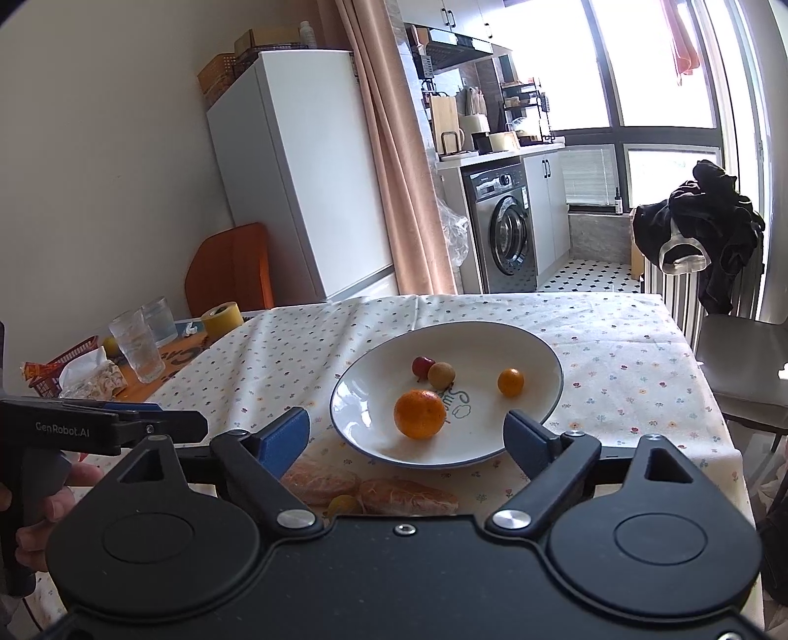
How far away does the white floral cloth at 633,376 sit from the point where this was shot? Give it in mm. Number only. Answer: 306
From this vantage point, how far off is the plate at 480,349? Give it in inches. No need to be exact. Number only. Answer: 15
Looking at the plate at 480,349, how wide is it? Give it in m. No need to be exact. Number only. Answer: 0.20
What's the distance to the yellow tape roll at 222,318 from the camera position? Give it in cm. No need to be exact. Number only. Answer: 64
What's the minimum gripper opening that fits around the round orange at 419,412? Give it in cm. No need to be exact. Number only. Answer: 4
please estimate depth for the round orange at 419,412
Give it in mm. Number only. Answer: 295
